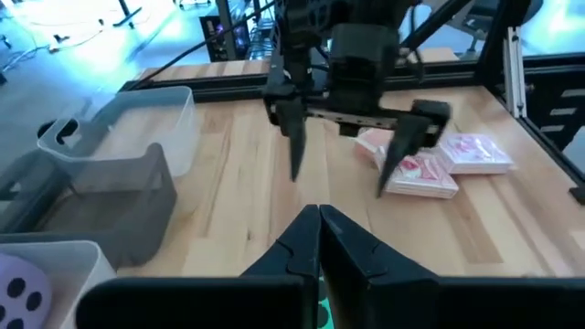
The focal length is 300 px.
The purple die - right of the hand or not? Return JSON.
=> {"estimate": false}
